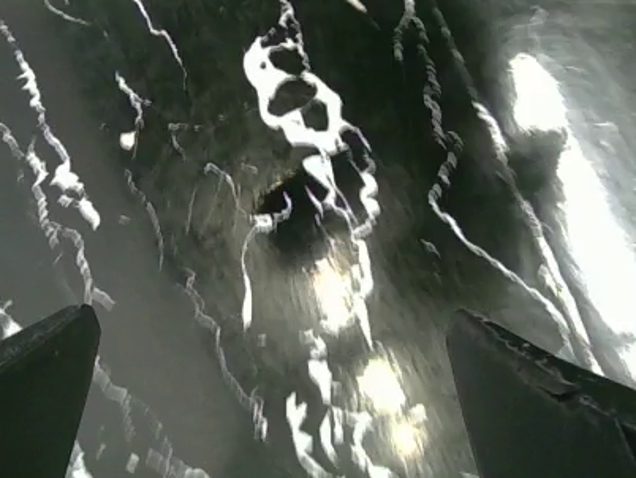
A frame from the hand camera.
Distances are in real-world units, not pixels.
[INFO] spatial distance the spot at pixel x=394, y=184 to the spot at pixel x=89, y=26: 12 centimeters
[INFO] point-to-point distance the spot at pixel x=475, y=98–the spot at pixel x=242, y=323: 11 centimeters
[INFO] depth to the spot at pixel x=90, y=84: 22 centimeters
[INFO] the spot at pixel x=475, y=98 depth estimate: 19 centimeters
